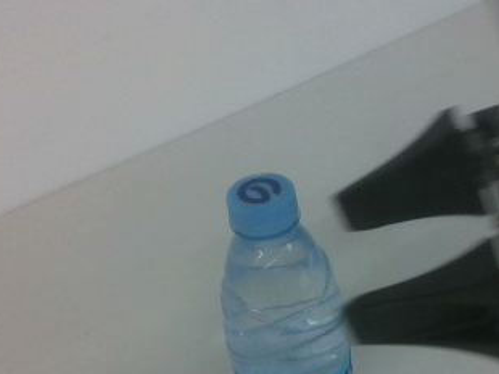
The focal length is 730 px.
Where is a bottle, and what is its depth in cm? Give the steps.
Pixel: (285, 331)
Endpoints: (224, 323), (341, 301)
Apparent size = √((341 − 224)² + (323 − 301)²) = 119 px
Actual size ≈ 6.0 cm
Depth = focal length × actual size / apparent size = 730 × 6.0 / 119 = 36.8 cm
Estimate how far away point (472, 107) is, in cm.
66.4
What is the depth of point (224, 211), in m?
0.602
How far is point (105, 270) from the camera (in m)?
0.566
